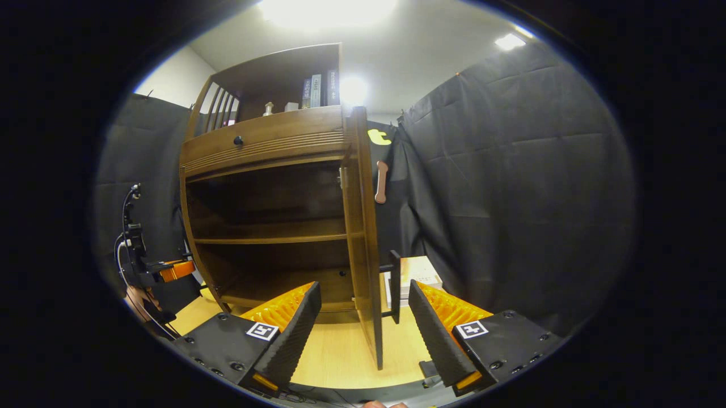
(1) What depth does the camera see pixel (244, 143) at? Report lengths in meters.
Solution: 0.376 m
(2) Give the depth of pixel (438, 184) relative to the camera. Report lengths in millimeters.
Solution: 1122 mm
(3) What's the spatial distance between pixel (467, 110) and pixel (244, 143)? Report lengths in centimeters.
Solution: 103.4 cm
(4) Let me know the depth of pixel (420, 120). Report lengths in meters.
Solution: 1.225 m
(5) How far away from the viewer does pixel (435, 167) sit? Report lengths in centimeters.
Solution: 113.1 cm
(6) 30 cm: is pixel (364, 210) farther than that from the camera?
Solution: no
